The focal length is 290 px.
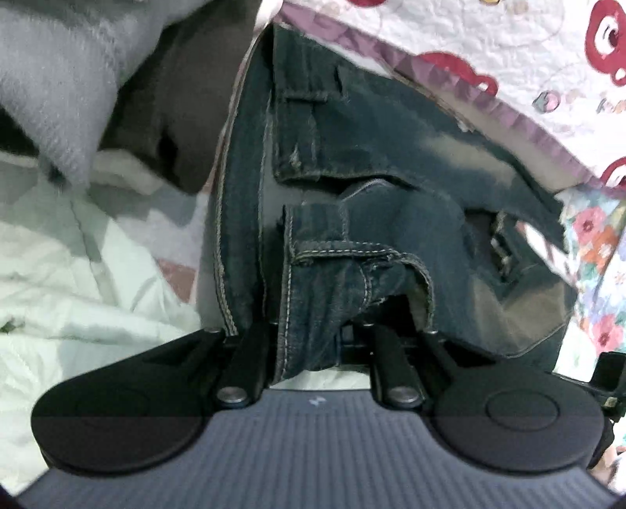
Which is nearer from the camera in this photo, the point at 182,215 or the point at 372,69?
the point at 182,215

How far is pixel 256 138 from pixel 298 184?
5.8 cm

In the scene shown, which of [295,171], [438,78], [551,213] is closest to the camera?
[295,171]

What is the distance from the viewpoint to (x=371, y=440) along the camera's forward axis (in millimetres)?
50

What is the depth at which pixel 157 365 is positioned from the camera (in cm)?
7.0

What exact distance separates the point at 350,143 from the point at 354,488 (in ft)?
0.946

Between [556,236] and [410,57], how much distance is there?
682mm

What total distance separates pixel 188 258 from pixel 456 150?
1.404 feet

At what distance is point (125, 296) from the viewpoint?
15.7 cm

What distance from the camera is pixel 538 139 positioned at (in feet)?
1.774

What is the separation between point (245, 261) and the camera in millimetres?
200

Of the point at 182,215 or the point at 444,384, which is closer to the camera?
the point at 444,384

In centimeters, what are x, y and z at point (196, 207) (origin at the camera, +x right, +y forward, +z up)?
(-8.9, 20.5, 2.8)

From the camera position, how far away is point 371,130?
1.009 feet

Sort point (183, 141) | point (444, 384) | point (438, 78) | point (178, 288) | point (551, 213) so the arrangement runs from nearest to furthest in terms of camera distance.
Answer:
1. point (444, 384)
2. point (183, 141)
3. point (178, 288)
4. point (438, 78)
5. point (551, 213)

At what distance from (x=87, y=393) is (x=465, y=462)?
3.56 inches

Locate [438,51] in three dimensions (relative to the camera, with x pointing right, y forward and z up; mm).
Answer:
(227, 421, 361)

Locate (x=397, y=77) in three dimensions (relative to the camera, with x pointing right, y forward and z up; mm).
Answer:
(153, 473, 316)

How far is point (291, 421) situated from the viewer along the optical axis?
56mm

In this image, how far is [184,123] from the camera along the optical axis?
0.473 ft

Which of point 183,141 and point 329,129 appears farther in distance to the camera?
point 329,129

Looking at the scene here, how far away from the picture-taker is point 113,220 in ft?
0.555

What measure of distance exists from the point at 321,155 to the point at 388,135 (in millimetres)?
110
